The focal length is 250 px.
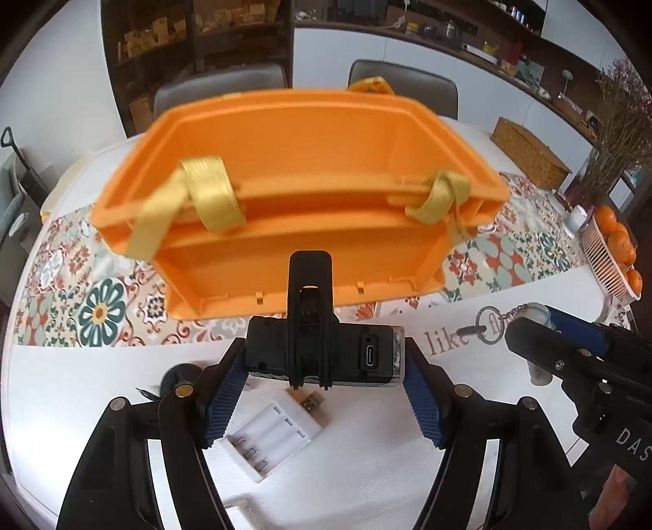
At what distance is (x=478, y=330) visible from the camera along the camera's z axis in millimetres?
239

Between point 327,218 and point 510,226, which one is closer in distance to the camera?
point 327,218

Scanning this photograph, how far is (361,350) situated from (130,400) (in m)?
0.237

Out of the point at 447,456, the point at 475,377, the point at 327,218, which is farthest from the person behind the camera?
the point at 475,377

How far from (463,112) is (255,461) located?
1612 mm

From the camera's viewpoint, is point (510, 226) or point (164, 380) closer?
point (164, 380)

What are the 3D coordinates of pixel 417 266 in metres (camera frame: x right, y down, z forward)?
(0.090, -0.011, 0.225)

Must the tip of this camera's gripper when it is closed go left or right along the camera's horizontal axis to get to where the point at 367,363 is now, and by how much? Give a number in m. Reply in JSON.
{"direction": "right", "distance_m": 0.019}

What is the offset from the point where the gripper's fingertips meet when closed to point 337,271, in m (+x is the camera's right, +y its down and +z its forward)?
(0.012, -0.040, 0.083)

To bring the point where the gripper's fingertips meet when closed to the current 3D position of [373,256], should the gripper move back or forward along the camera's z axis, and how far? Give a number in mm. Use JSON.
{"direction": "forward", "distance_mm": 71}

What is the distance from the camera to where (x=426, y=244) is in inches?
7.66

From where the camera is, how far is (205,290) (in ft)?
0.672

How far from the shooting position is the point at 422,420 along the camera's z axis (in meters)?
0.077

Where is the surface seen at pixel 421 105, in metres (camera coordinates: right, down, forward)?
(0.115, -0.201, 0.226)

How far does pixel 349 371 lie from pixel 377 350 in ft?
0.048

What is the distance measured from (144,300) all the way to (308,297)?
0.241 meters

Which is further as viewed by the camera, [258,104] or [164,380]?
[258,104]

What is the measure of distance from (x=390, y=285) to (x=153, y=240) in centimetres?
20.7

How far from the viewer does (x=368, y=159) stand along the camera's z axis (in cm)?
29.5

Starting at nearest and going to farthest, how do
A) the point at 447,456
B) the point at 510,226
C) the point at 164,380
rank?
the point at 447,456, the point at 164,380, the point at 510,226

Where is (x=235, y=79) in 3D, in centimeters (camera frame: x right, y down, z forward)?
(-22.9, -51.8, 47.4)

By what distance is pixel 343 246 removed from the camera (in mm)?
181

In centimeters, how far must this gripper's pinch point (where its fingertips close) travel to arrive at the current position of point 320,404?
9.7

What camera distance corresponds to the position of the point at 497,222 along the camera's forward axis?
34.1 centimetres

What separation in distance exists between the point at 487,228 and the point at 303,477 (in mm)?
407

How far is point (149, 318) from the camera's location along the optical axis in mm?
219

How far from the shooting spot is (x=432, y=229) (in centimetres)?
17.4
